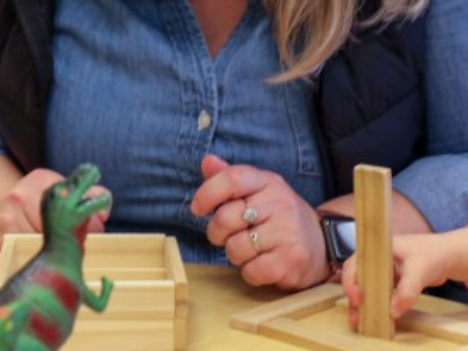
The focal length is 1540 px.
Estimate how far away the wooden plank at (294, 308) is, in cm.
119.6
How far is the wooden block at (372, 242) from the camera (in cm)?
113.2
